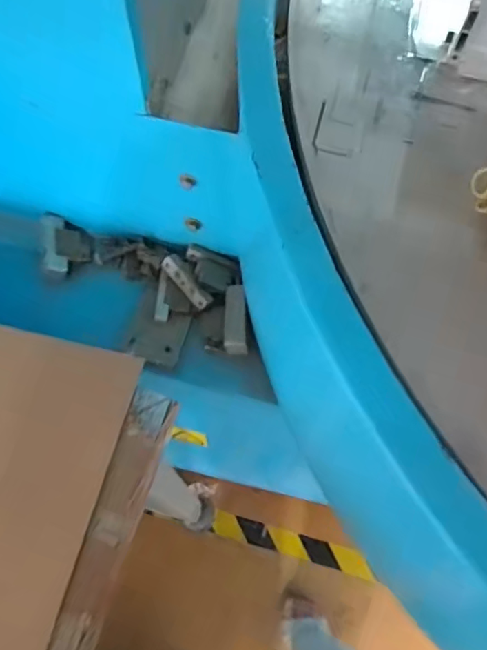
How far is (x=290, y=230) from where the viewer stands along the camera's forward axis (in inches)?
13.38

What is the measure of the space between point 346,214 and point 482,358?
129 millimetres

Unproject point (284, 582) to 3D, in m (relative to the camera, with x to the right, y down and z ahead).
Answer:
(0.086, 0.531, 1.097)

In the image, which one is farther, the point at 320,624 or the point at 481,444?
the point at 320,624

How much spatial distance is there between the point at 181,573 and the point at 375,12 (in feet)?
3.362

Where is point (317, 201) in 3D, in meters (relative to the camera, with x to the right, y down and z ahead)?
(0.050, -0.083, 0.361)

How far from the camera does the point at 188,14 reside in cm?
46.3

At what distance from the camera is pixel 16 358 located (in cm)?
52.6

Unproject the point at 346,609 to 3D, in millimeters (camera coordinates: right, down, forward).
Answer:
(208, 569, 1060)

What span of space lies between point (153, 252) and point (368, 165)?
26.9 centimetres

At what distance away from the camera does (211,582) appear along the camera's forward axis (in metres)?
1.096

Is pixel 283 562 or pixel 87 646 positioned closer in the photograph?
pixel 87 646

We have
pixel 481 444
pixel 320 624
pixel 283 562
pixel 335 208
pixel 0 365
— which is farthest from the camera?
pixel 283 562

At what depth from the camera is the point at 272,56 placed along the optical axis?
1.331 feet

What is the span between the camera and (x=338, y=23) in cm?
44.5

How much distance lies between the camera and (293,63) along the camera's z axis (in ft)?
1.387

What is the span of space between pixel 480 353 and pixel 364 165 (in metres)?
0.158

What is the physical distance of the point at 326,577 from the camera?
1.092 metres

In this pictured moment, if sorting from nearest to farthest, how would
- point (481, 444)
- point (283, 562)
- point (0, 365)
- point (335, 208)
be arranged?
point (481, 444) → point (335, 208) → point (0, 365) → point (283, 562)

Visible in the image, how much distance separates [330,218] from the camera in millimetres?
361

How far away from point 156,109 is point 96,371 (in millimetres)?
315

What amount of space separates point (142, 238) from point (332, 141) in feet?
0.882
